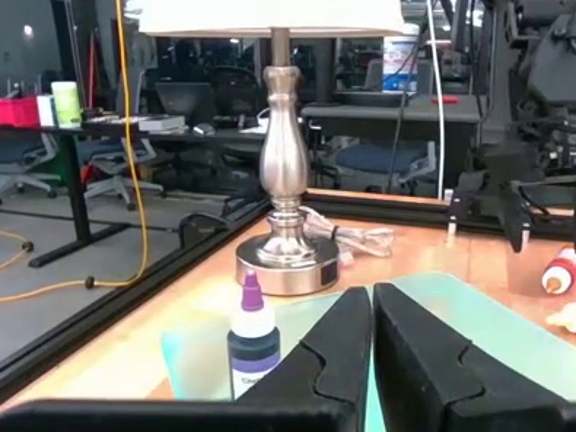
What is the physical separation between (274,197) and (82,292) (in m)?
1.779

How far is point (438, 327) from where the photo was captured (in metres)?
0.078

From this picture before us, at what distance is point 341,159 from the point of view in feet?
6.874

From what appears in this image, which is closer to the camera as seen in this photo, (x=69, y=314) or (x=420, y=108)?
(x=420, y=108)

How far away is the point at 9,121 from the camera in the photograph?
2.357 meters

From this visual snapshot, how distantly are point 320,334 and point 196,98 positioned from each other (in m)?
2.344

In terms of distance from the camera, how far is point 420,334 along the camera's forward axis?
76 mm

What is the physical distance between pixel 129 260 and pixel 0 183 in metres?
1.652

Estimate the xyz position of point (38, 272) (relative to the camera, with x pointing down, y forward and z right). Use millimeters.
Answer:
(262, 2279, -1148)

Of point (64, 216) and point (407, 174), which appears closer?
point (407, 174)

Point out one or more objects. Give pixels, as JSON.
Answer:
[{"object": "purple bottle", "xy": [248, 340]}]

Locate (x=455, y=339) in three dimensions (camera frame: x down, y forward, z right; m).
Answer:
(0.020, 0.073, 0.027)

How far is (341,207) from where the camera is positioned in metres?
0.776

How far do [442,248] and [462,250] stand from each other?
0.091 feet

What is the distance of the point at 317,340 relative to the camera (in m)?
0.074

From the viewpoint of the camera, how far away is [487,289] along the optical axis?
20.37 inches

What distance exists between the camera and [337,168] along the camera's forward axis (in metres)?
2.097

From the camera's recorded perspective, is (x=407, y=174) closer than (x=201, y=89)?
Yes
